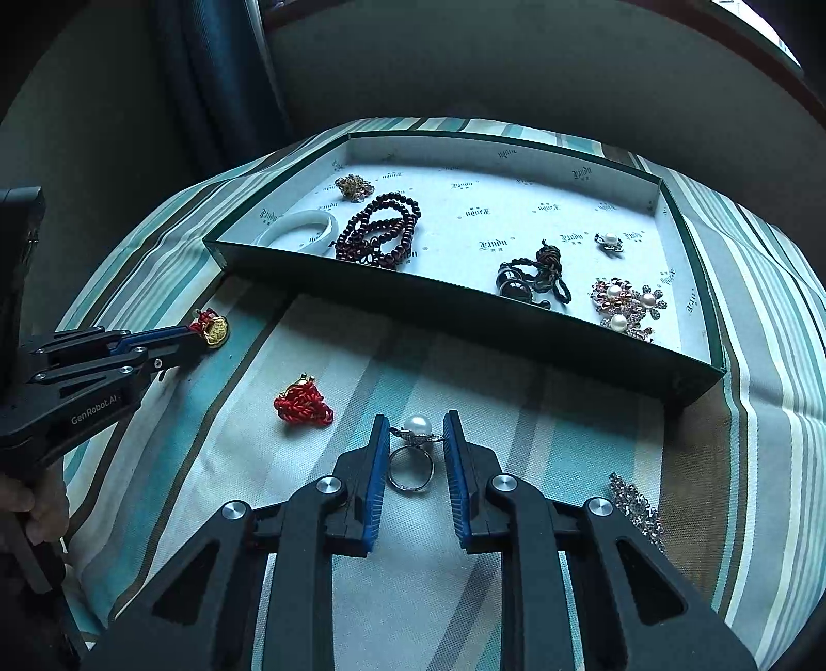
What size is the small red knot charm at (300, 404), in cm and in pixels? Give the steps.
Actual span ≈ 2.1 cm
Edge pixels: (289, 385), (313, 426)
Span in pixels = √((313 − 289)² + (426 − 385)²) = 48 px
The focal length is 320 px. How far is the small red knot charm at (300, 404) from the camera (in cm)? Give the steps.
Depth = focal length × actual span ÷ span in pixels = 320 × 2.1 ÷ 48 = 14.0 cm
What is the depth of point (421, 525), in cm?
10.6
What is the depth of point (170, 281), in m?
0.229
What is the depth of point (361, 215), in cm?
20.3
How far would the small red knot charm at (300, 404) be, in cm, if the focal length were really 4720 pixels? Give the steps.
Depth = focal length × actual span ÷ span in pixels = 4720 × 2.1 ÷ 48 = 206.5 cm
